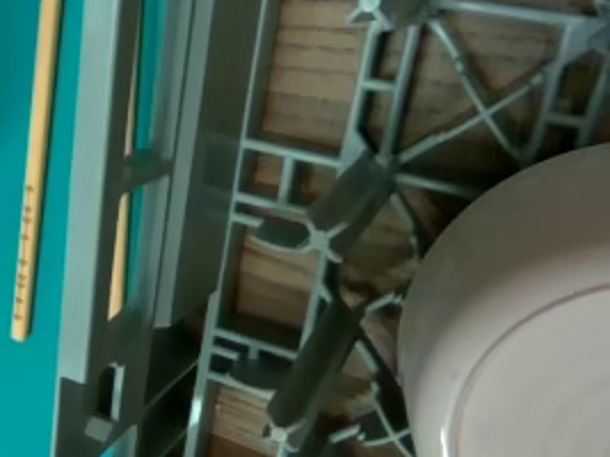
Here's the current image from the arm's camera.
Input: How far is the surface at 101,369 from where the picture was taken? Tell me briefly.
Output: Measured from the camera, the surface at 101,369 is 19.9 centimetres away.
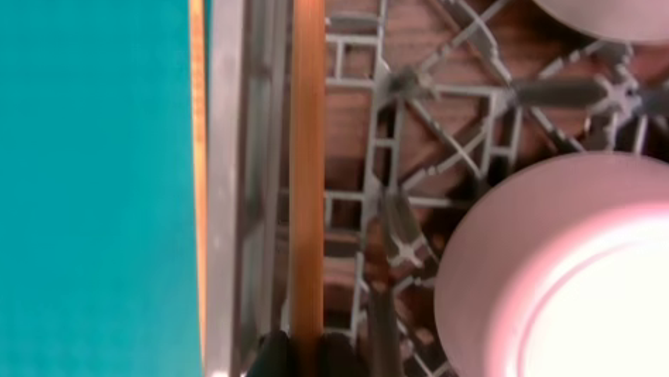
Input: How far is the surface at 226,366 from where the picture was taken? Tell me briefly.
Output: Measured from the camera, the surface at 226,366 is 14.5 centimetres away.
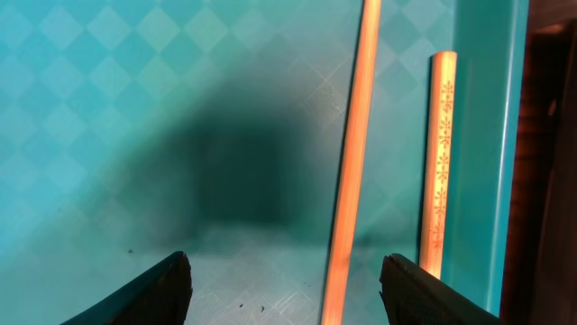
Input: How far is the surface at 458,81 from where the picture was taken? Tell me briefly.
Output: Measured from the camera, the surface at 458,81 is 10.6 centimetres away.
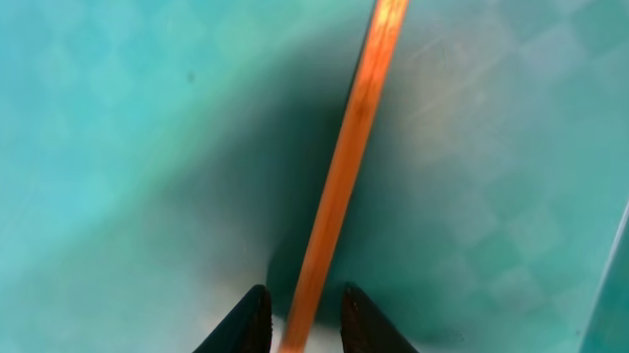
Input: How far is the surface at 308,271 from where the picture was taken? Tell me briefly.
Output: Measured from the camera, the surface at 308,271 is 9.5 centimetres away.
